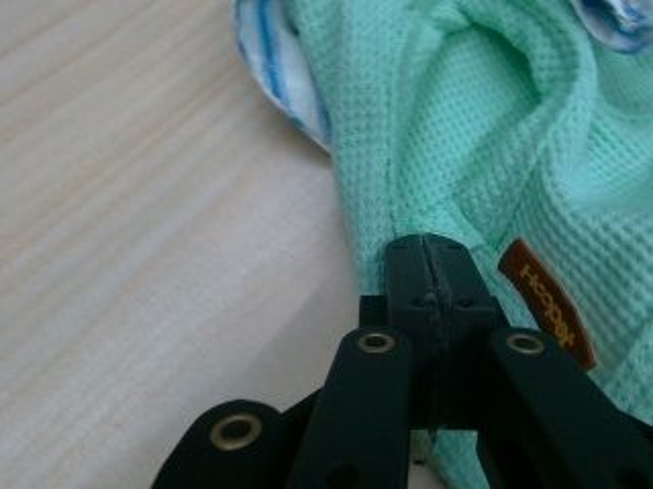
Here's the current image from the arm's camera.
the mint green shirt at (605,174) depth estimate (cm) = 10.8
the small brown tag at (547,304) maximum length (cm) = 2.9
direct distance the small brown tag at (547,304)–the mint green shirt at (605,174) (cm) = 3.9
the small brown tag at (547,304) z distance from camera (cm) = 9.3
